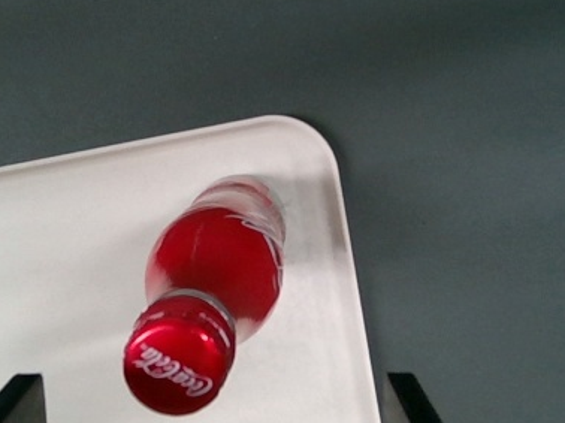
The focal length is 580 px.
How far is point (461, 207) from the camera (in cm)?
31.4
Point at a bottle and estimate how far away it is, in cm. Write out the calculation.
Pixel: (215, 262)
Opposite edges: (149, 258), (258, 328)
Span in the image = sqrt((258 - 149)^2 + (328 - 258)^2) = 130 px
Physical span: about 5.0 cm
Depth = focal length * physical span / span in the image = 580 * 5.0 / 130 = 22.3 cm
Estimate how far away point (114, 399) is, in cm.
33.5
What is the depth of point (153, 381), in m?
0.168
